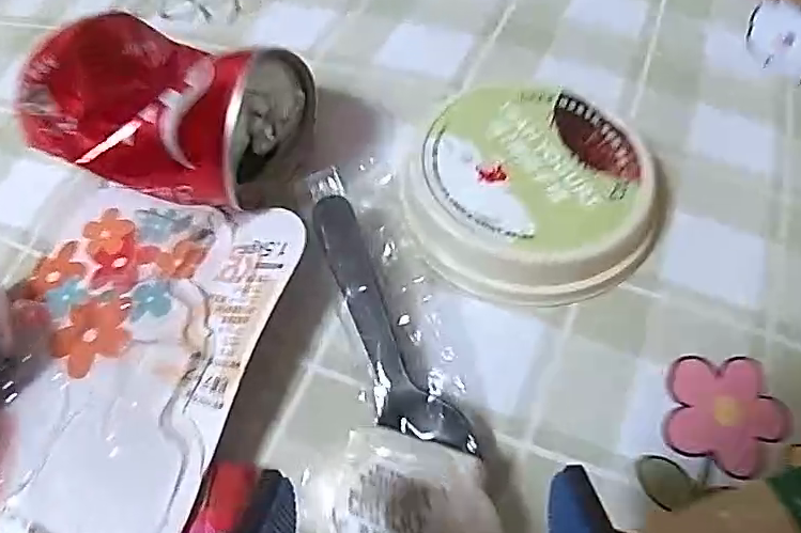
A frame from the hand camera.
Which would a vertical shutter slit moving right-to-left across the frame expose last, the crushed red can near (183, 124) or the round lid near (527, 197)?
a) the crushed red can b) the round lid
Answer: a
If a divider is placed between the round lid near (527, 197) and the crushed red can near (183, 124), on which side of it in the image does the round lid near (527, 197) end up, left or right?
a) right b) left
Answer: a
